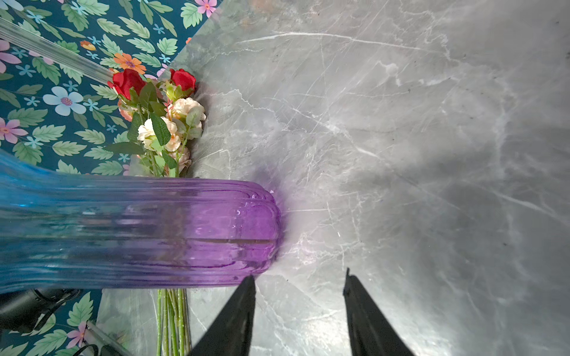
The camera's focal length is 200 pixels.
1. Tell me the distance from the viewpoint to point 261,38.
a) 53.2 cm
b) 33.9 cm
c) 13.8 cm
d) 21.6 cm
b) 33.9 cm
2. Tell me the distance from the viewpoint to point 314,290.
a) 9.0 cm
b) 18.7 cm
b) 18.7 cm
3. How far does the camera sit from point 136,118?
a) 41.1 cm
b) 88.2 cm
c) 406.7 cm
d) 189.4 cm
a) 41.1 cm
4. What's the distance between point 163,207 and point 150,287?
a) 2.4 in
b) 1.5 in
a) 2.4 in
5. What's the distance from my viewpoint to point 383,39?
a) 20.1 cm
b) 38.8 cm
a) 20.1 cm
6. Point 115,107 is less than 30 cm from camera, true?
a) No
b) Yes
a) No
